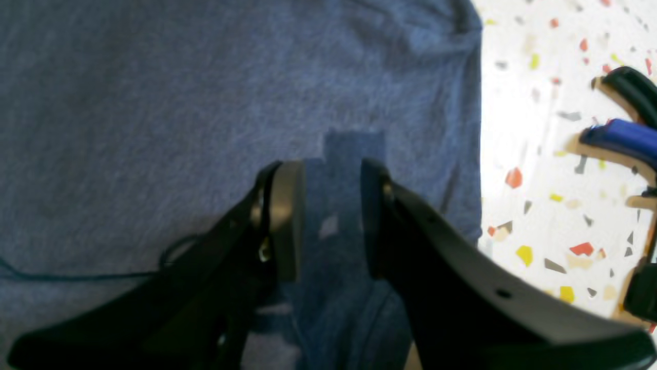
1. Let me know the depth of the cloth at 154,102. (Unit: centimeters) Tell me briefly.
Roughly 16.7 centimetres.
2. Would you say point 300,346 lies more than 8 centimetres from where the camera is? Reply YES or NO.
YES
3. Of point 81,183 and point 429,90, which is a longer way from the camera? Tell me briefly.
It would be point 429,90.
4. What's the camera's distance to point 508,41 (centimeters)? Tell me briefly.
Around 21.5 centimetres.
